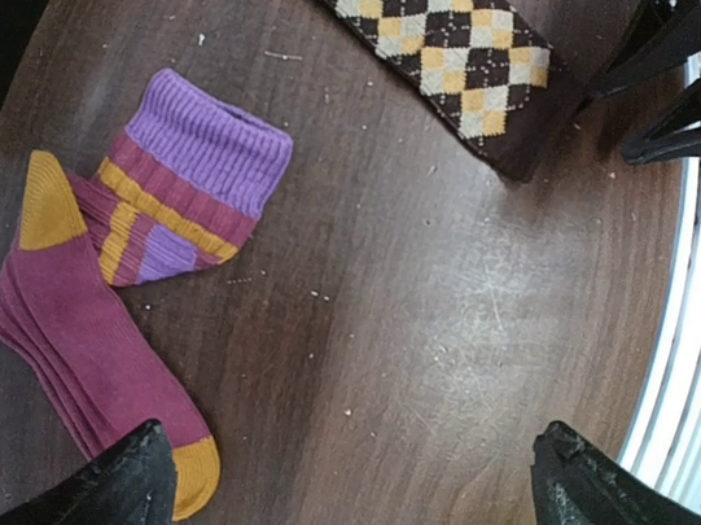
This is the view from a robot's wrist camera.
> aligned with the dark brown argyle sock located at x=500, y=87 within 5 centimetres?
No
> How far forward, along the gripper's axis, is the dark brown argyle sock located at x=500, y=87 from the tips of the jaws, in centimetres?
Roughly 14.6 centimetres ahead of the tips.
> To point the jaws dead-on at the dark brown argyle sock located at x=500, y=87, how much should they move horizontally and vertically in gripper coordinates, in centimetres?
Go 7.1 centimetres to the right and 6.7 centimetres up.
